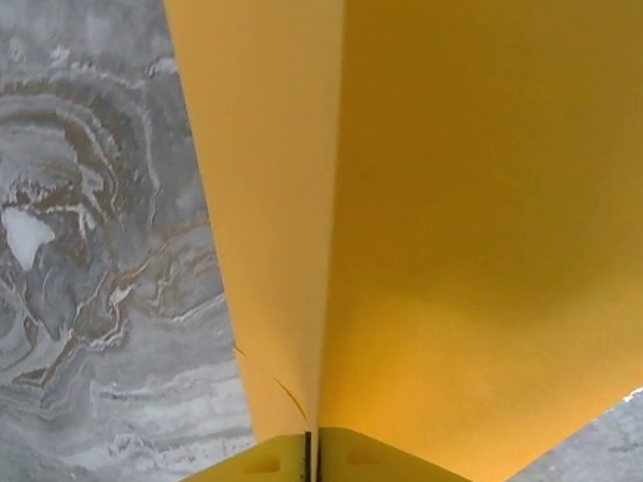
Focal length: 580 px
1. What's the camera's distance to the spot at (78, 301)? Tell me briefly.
The spot at (78, 301) sits 16.7 centimeters from the camera.
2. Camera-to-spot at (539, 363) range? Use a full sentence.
The spot at (539, 363) has a depth from the camera of 10.6 centimeters.
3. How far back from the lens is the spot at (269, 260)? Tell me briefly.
The depth at the spot at (269, 260) is 12.5 centimeters.
